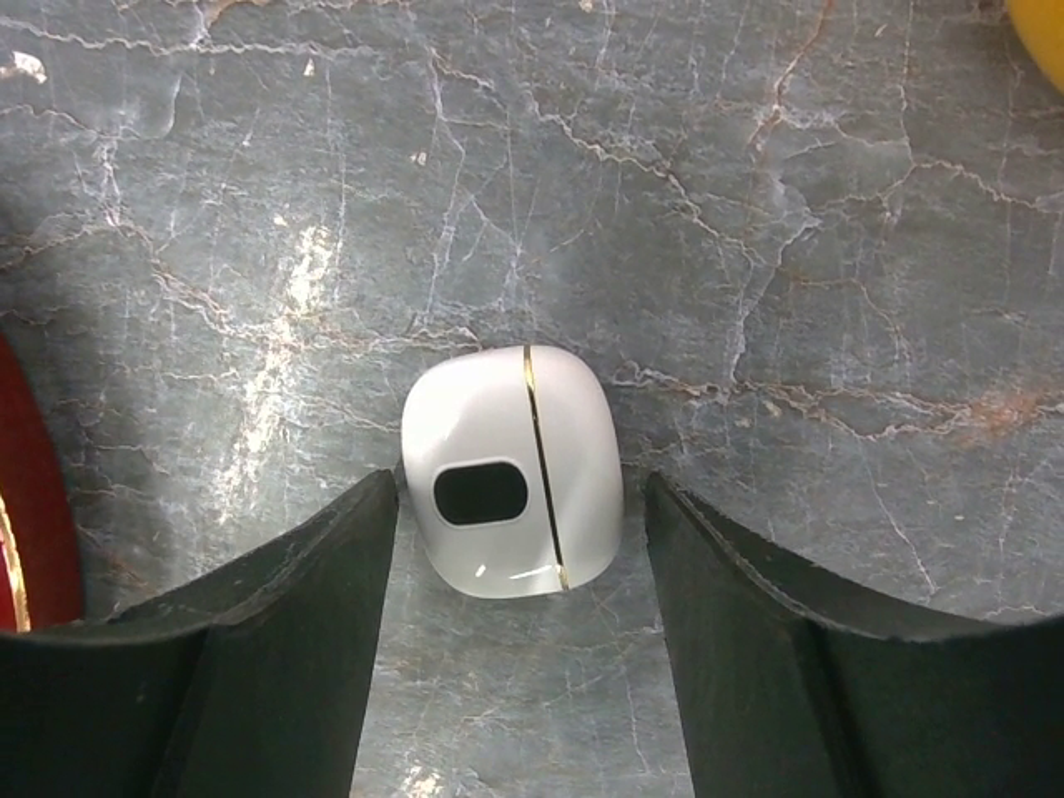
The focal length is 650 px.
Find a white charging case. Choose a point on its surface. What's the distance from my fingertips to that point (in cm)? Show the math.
Where the fingertips would meet: at (520, 491), depth ~ 14.9 cm
White charging case: at (511, 461), depth ~ 12.9 cm
Forward = object depth - fingertip depth = 12.9 - 14.9 = -2.0 cm
Right of the fingertips ~ -0.2 cm
Down from the fingertips ~ -0.9 cm
Straight-line distance = sqrt(forward**2 + right**2 + down**2) = sqrt((-2.0)**2 + (-0.2)**2 + (-0.9)**2) = 2.2 cm
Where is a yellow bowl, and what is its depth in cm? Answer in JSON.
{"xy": [1039, 45], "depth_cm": 11.0}
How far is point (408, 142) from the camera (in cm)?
14.2
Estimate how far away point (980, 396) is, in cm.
14.6
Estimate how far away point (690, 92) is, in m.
0.138
